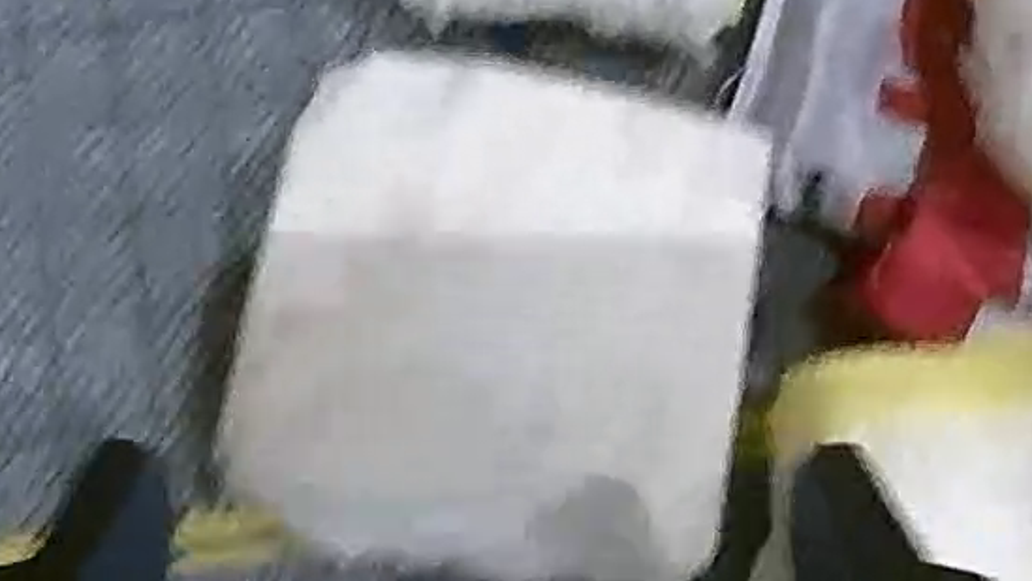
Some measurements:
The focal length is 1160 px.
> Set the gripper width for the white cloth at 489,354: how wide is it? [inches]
2.7 in
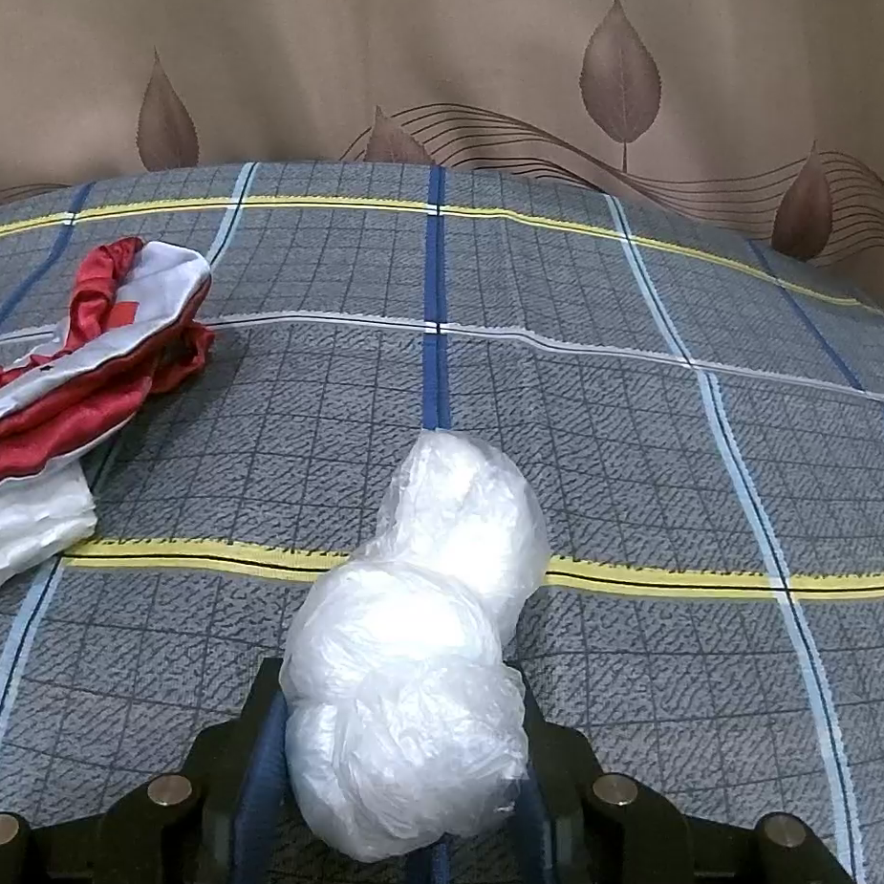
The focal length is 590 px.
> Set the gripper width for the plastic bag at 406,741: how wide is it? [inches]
1.4 in
